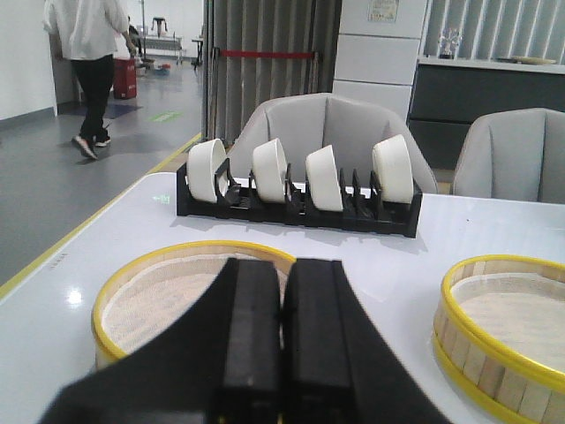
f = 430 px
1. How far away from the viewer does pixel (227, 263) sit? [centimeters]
11.1 cm.
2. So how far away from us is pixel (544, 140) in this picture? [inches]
About 41.7 in from the camera.
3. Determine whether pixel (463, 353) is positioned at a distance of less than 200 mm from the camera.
No.
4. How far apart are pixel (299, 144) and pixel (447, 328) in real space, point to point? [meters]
roughly 0.687 m
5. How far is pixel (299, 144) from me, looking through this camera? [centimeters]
Roughly 105.7 cm.
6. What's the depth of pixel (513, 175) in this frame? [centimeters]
The camera is 105.0 cm from pixel (513, 175).
